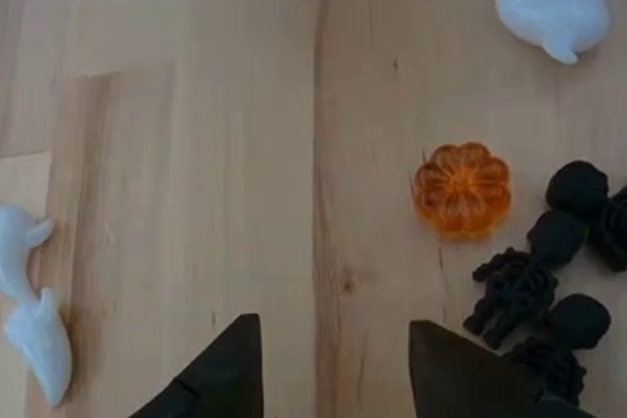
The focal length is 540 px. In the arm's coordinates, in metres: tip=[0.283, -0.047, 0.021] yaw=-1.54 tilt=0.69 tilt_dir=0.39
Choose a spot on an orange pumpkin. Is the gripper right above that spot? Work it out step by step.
Orange pumpkin: pixel (461, 188)
Where the gripper would land: (387, 361)
Offset right in the image ≈ 0.021 m
Offset up in the image ≈ 0.039 m
Image right, in the arm's axes = (cos(yaw), sin(yaw)) = (cos(-1.54), sin(-1.54)) = (0.031, -1.000)
Image up, in the arm's axes = (-sin(yaw), cos(yaw)) = (1.000, 0.031)
Move = offset right × image right + offset up × image up = 0.021 × (0.031, -1.000) + 0.039 × (1.000, 0.031) = (0.040, -0.020) m
Goal = tip + move = (0.283, -0.047) + (0.040, -0.020) = (0.323, -0.067) m
Distance to move = √(0.040² + (-0.020)²) = 0.045 m
Lined up (within 0.02 m)? 0.045 ≥ 0.02, so no
